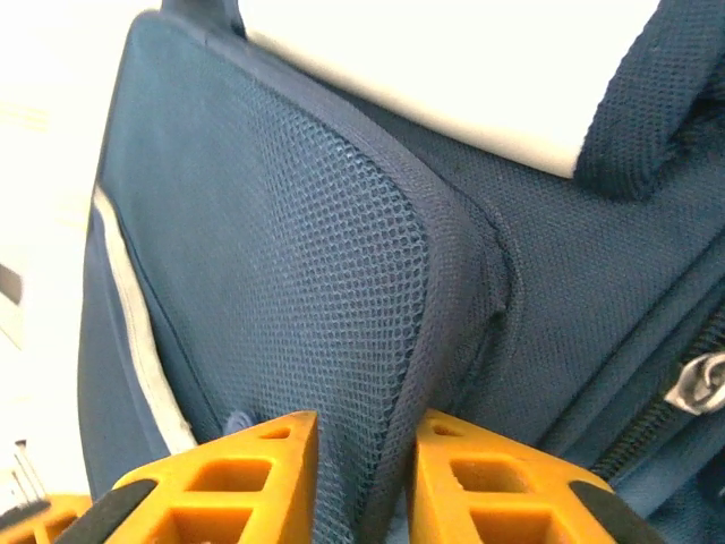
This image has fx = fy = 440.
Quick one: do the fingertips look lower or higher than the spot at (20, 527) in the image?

higher

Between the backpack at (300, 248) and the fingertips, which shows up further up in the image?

the backpack at (300, 248)

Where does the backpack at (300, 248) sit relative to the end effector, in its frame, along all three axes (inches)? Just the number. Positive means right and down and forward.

[-0.6, -1.3, 0.9]

